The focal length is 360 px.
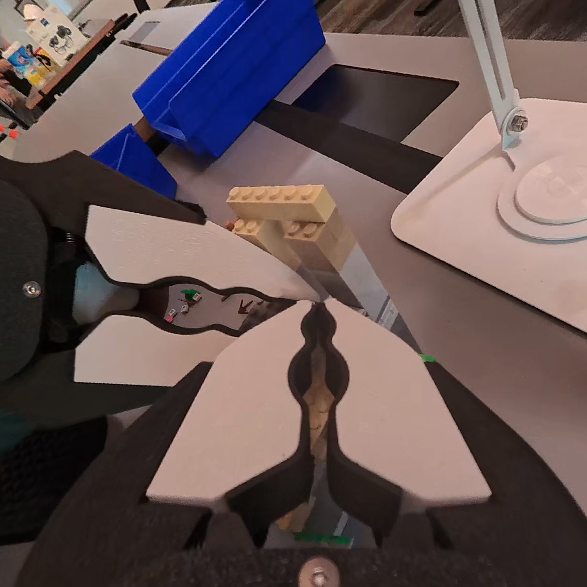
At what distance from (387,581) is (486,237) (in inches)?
10.51

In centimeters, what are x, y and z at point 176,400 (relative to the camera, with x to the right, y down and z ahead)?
(-2.7, 2.5, 8.4)

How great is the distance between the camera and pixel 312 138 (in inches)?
19.23

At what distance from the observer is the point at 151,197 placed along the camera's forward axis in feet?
0.465

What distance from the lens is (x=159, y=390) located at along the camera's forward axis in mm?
141

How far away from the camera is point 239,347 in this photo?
0.101 metres

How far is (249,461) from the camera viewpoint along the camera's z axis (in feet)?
0.222

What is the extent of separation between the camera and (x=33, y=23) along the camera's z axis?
2457 mm

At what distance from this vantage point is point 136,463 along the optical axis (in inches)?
2.72

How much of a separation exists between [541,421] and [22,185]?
0.852 ft

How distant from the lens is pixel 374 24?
2.276m

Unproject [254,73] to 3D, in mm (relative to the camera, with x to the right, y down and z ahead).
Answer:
(-55, -326, 583)

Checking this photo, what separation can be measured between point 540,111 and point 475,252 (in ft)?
0.478

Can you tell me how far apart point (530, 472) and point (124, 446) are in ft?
0.260

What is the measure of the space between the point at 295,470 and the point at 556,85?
0.396m

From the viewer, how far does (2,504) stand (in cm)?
38.1

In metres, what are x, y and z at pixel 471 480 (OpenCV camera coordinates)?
(0.033, 0.035, 0.061)
